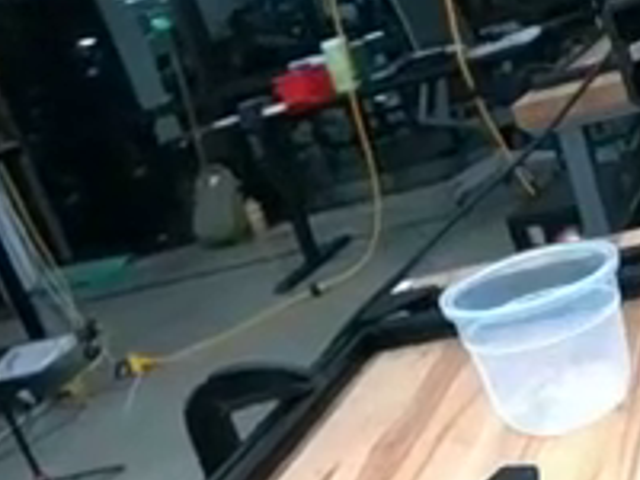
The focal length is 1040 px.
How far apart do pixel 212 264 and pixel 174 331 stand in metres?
1.002

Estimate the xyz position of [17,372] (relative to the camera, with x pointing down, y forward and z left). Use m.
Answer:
(0.452, 3.749, 0.971)

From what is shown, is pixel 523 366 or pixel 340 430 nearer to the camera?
pixel 523 366

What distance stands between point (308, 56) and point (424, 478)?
4337mm

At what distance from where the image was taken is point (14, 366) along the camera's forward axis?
148.52 inches

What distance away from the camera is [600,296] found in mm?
558

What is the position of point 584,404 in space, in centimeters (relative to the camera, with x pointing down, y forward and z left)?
(9.3, 56.8, -14.8)

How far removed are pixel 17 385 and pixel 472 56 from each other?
1.934 m

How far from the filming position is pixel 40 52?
5.149 metres

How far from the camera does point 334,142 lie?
183.69 inches

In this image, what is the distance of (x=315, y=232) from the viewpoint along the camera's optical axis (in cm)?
479.5

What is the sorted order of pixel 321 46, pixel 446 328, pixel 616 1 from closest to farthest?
pixel 616 1, pixel 446 328, pixel 321 46

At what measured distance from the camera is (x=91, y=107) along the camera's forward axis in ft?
16.826

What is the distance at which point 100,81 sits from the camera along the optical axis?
16.742ft

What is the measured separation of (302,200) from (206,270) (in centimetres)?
69.2

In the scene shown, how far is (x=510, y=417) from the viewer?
0.594 meters

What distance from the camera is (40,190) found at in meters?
5.230

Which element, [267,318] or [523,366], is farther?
[267,318]

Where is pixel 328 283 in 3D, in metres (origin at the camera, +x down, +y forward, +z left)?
(0.171, 4.161, -0.046)

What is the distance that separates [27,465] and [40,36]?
7.206 ft

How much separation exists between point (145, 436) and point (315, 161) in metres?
1.607

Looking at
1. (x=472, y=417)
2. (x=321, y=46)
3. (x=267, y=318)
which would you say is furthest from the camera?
(x=321, y=46)
